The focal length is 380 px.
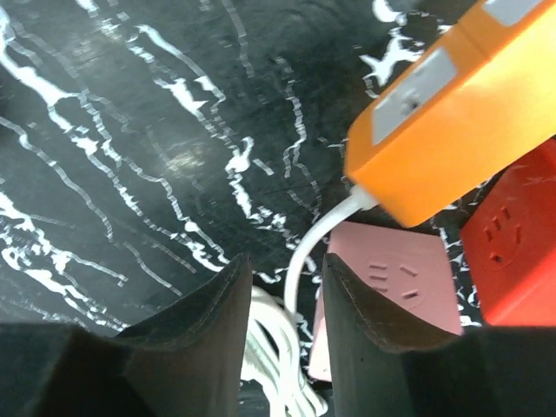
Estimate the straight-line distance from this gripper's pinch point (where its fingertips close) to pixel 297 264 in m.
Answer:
0.06

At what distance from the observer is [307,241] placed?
189 mm

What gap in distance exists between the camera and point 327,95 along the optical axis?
0.16 meters

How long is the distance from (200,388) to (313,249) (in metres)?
0.15

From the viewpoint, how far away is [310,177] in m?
0.19

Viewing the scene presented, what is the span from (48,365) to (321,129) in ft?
0.49

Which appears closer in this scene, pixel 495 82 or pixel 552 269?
pixel 495 82

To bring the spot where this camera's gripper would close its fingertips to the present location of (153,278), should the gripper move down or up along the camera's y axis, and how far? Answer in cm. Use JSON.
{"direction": "down", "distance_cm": 2.7}

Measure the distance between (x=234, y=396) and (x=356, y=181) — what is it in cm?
7.7

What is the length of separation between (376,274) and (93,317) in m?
0.24

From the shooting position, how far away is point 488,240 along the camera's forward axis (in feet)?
0.53

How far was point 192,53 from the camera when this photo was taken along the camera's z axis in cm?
15.9

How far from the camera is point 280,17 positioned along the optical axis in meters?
0.14

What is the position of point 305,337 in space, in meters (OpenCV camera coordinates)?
(0.020, 0.093, 0.269)

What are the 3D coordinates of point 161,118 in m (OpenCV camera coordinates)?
(-0.055, -0.043, 0.181)

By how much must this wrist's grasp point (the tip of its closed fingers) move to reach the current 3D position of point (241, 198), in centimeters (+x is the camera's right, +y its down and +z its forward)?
(-2.2, -2.6, 5.3)

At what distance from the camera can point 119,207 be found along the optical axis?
222 millimetres

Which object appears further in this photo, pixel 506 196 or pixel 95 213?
pixel 95 213

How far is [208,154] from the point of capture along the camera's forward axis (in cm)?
18.9

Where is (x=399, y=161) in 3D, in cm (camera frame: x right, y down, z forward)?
(3.8, -1.5, 11.6)

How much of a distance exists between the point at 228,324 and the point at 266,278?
0.14m

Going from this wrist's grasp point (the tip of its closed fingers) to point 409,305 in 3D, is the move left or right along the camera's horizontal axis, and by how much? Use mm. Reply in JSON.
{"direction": "right", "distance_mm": 51}

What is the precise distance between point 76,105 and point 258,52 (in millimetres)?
95

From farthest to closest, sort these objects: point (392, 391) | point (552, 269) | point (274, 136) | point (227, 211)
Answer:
point (227, 211) → point (274, 136) → point (552, 269) → point (392, 391)

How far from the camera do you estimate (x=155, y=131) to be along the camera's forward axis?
18.6cm

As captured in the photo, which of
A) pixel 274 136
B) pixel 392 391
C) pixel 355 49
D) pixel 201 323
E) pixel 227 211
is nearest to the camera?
pixel 392 391
